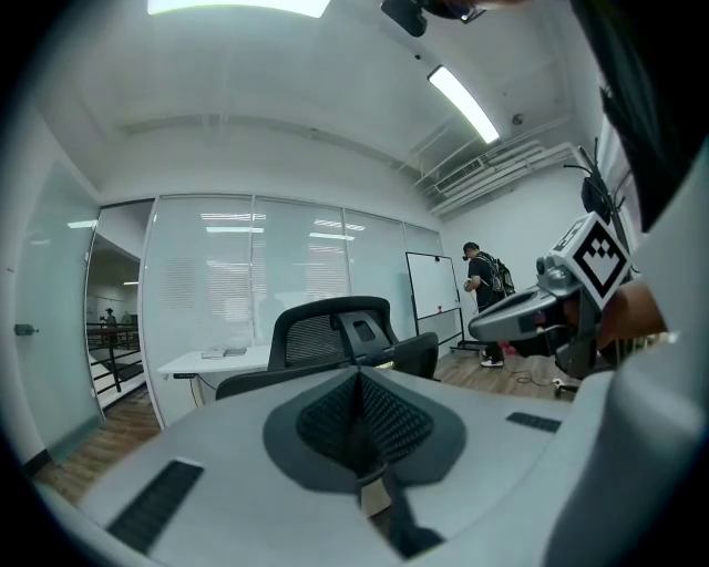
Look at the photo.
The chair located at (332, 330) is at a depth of 0.3 meters.
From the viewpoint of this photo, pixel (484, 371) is 1.7 meters away.
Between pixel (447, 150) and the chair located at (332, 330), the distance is 3.2 meters.
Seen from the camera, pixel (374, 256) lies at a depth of 2.1 meters.
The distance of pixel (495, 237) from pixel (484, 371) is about 2.2 meters.
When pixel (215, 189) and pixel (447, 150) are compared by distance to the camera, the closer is pixel (215, 189).
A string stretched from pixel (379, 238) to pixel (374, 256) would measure 0.3 meters.
